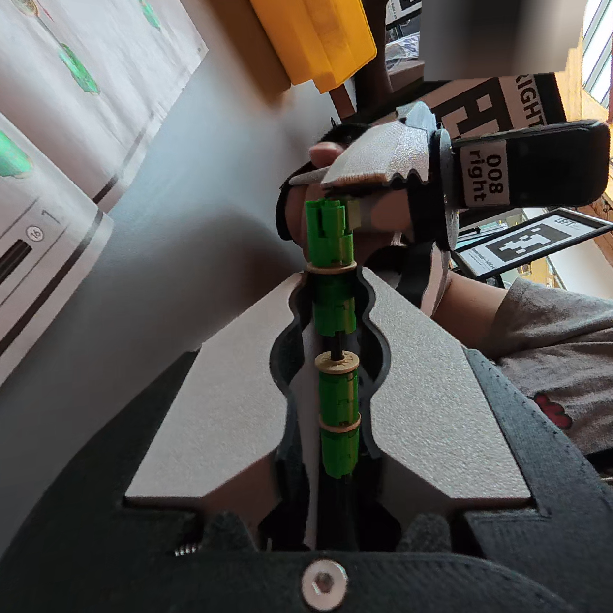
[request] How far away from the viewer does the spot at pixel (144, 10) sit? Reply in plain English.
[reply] Estimated at 22.7 centimetres.
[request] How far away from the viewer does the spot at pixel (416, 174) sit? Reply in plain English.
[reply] Estimated at 18.2 centimetres.
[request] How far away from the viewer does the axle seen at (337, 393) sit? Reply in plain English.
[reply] Estimated at 15.2 centimetres.
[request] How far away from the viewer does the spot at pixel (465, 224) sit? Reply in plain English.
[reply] Estimated at 73.9 centimetres.
